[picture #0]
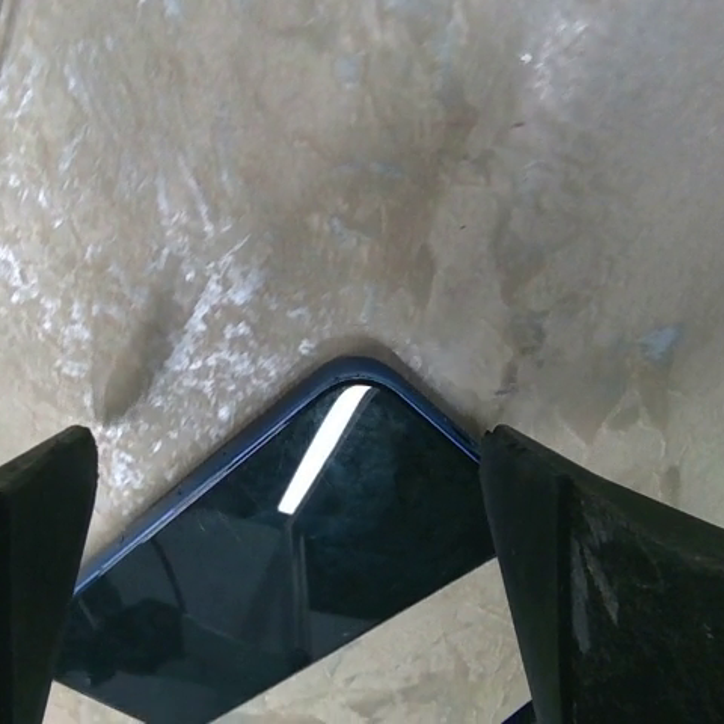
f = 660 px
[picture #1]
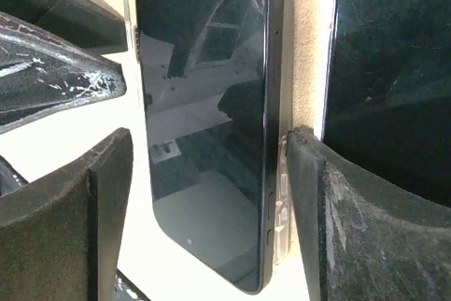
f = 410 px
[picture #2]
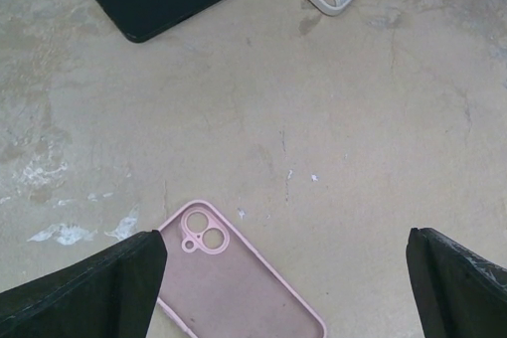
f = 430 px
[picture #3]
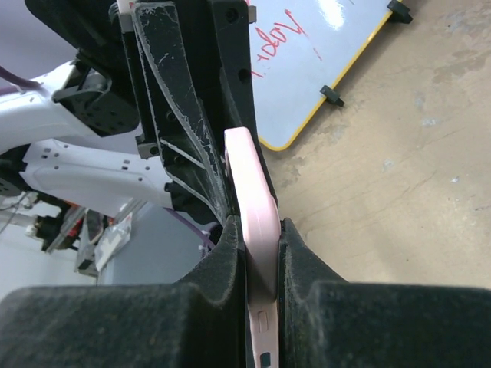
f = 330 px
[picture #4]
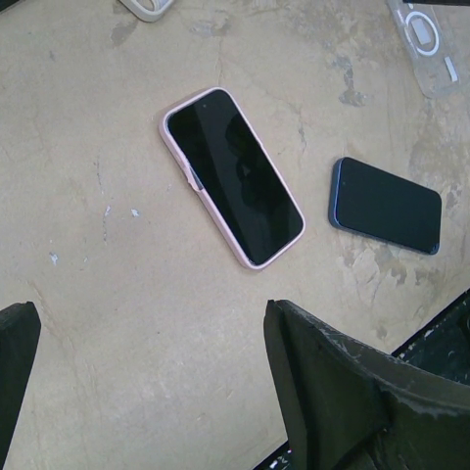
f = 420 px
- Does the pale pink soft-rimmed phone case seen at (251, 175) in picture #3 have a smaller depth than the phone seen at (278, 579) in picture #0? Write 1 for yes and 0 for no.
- 1
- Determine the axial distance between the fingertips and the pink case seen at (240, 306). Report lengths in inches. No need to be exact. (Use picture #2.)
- 2 inches
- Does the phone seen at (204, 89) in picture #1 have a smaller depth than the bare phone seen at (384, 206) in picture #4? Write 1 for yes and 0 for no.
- 1
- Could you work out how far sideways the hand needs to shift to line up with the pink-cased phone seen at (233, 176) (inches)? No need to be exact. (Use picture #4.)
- 2 inches right
